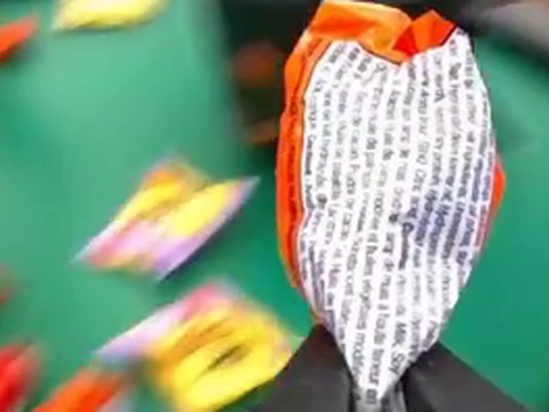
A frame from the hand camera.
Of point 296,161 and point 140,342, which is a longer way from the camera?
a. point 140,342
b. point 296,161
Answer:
a.
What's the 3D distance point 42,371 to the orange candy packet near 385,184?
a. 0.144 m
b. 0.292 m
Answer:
b.
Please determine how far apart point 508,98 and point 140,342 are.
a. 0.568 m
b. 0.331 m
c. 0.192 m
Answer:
b.
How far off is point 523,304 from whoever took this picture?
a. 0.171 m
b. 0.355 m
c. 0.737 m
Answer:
b.
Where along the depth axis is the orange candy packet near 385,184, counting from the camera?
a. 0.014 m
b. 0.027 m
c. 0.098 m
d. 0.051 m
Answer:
c.
